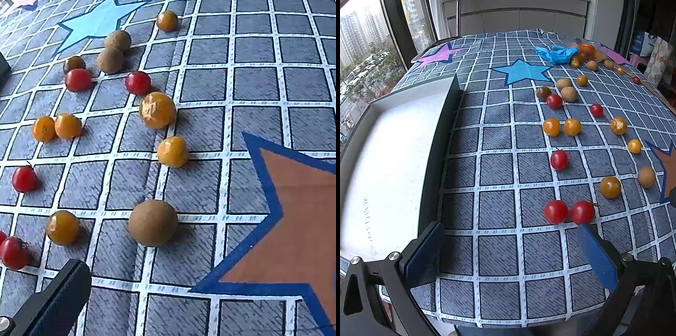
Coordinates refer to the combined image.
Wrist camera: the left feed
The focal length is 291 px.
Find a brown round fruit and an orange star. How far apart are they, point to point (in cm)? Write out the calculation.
Brown round fruit: pixel (152, 222), depth ~ 14.9 cm
Orange star: pixel (327, 216), depth ~ 15.6 cm
Offset in the image plane ~ 9.7 cm
Depth offset = 15.6 - 14.9 = 0.7 cm
Total distance = sqrt(offset in the image plane**2 + depth offset**2) = sqrt(9.7**2 + 0.7**2) = 9.7 cm
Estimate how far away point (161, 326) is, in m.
0.138
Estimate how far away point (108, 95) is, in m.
0.226
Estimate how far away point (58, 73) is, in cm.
25.3
